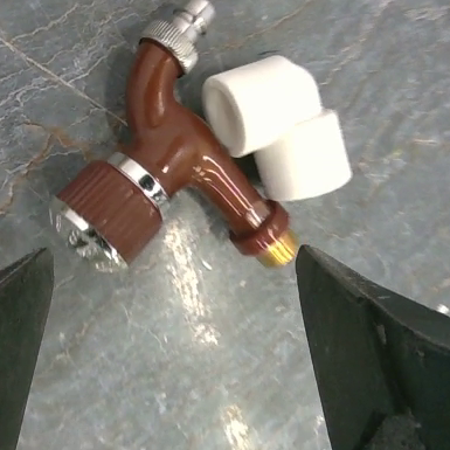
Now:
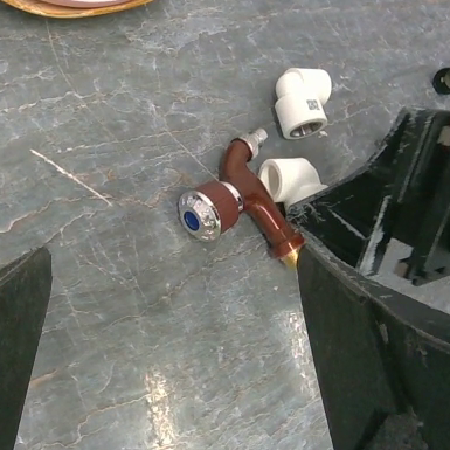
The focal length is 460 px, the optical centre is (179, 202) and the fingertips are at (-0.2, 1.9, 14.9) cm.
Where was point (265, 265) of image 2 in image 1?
[223, 254]
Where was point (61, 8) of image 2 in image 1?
out of view
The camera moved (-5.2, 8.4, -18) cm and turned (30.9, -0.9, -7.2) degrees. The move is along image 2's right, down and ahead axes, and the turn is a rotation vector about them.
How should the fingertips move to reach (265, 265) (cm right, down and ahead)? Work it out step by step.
In image 1: (223, 254)
Lens distortion: small
Corrected for the turn = (223, 254) rotated by (-30.9, 0.9, 7.2) degrees = (215, 561)
Disparity in y = 561 − 265 = 296 px
Pixels from centre = 561 − 202 = 359 px
Depth = (focal length × move down − pixels from centre × move ahead) / disparity = (460 × 8.4 − 359 × (-18)) / 296 = (3864 − (-6462)) / 296 = 10326 / 296 = 34.9 cm
Right of the camera = (x − centre x) × depth / focal length = (265 − 179) × 34.9 / 460 = 6.5 cm
Down from the camera = (y − centre y) × depth / focal length = (265 − 202) × 34.9 / 460 = 4.8 cm
From the fingertips = (right, down, depth) − fingertips = (6.5, 4.8, 34.9) − (-0.2, 1.9, 14.9) = (6.7, 2.9, 20.0) cm
Is that point where the fingertips would close? no
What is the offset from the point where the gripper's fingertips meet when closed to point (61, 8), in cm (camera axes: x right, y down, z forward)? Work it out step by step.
In image 1: out of view, so can't triangulate
Depth by eye ≈ 33.3 cm
Right of the camera ≈ -8.6 cm
Down from the camera ≈ -14.2 cm
From the fingertips = (right, down, depth) − fingertips = (-8.6, -14.2, 33.3) − (-0.2, 1.9, 14.9) = (-8.4, -16.1, 18.4) cm
Is that point where the fingertips would close? no
